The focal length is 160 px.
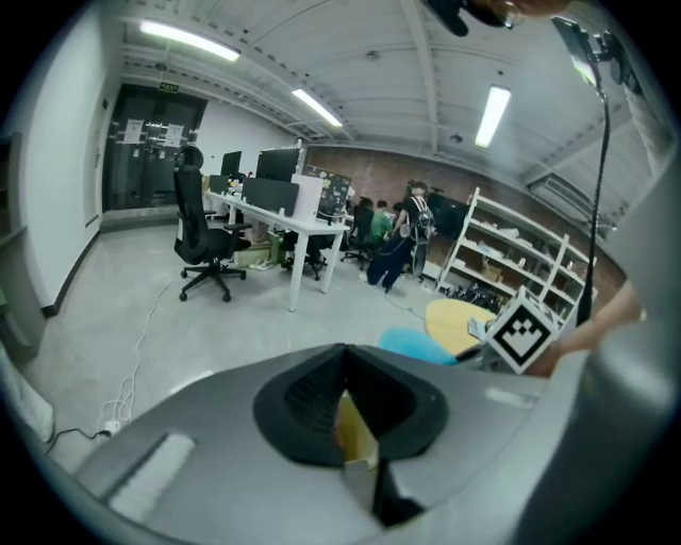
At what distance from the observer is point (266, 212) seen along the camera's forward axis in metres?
1.201

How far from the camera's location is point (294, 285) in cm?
124.3

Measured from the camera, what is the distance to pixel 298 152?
1066 millimetres

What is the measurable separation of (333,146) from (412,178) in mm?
2307

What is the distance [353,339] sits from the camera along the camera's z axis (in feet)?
4.054

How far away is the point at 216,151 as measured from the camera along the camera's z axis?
8.130ft

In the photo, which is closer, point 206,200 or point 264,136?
point 206,200

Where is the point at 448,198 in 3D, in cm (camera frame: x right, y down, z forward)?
(197.7, -121.5, 254.2)

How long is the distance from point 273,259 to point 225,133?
10.581 feet

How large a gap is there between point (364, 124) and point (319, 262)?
3.306m

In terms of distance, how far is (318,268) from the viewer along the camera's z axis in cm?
198.9

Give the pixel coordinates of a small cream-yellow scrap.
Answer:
(356,438)

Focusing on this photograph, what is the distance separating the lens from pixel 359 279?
234.9cm

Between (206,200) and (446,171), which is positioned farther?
(446,171)

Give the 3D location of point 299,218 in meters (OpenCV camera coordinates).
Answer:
(-0.307, -0.326, 1.113)

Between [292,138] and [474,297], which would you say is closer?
[474,297]

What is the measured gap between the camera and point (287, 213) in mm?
1113

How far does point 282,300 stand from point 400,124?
145.31 inches
